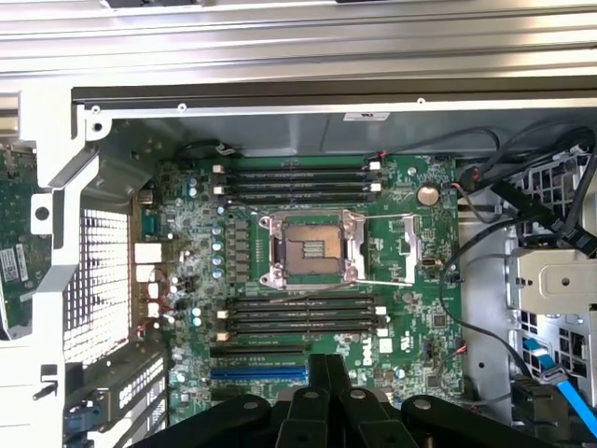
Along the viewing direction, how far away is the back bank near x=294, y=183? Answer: ~14 inches
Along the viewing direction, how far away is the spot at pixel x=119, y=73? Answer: ~15 inches
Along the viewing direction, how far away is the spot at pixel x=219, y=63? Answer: ~15 inches
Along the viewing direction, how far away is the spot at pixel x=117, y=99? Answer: ~8 inches
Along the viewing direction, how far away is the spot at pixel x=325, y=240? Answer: ~14 inches
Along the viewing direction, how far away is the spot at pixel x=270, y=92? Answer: ~8 inches
